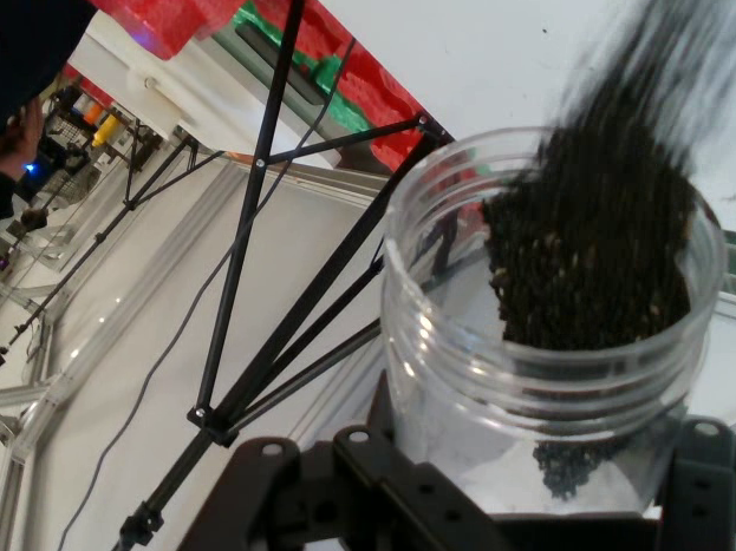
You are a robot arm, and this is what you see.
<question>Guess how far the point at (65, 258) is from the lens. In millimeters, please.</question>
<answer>4186 mm, roughly.</answer>
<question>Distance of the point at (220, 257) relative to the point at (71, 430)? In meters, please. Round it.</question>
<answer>About 0.82 m, straight-line.</answer>
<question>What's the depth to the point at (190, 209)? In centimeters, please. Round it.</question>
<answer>I'd estimate 302 cm.</answer>
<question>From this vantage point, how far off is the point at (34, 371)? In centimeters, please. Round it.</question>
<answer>It's roughly 337 cm from the lens.</answer>
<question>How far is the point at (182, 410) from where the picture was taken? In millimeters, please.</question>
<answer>Estimated at 1783 mm.</answer>
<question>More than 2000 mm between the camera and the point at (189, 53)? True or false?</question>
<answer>False</answer>
